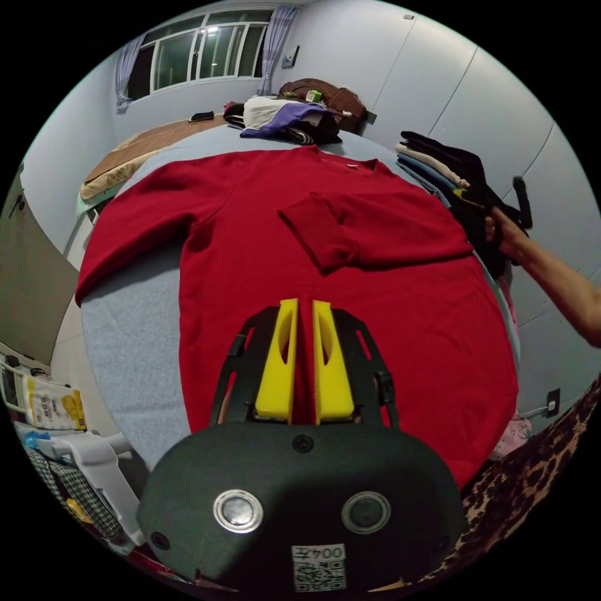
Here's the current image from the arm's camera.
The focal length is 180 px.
Can you tell how far pixel (240,214) is from the camera (centimetres)? -> 19.8 cm or so.
If I'm looking through this camera, how far away is pixel (302,236) (centimetres)? -> About 19.4 cm.
Camera-wise, pixel (415,308) or pixel (212,301), which is closer? -> Closer: pixel (212,301)
Pixel (241,403) further away than pixel (203,291)? -> no
From this vantage point, how far off is pixel (301,385) (centimetres)? -> It's 13.7 cm away.
